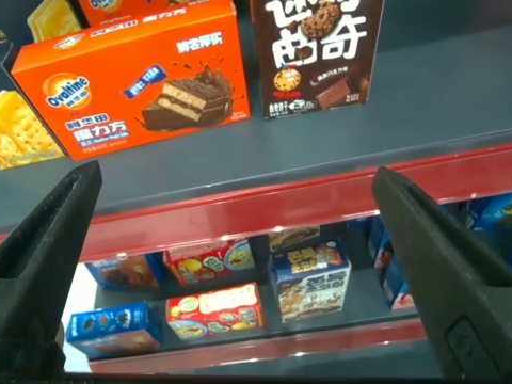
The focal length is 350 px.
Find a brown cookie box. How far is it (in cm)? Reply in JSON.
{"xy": [317, 33], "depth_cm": 25.5}
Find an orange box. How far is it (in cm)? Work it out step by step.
Location: (131, 83)
Edge pixels: (35, 108), (240, 55)
Size in the image = √((240 − 35)² + (108 − 55)²) = 212 px
Real size ≈ 17.2 cm
Distance = focal length × real size ÷ size in the image = 350 × 17.2 ÷ 212 = 28.4 cm
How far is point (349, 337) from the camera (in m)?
0.600
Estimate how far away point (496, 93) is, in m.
0.285
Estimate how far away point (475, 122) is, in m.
0.269
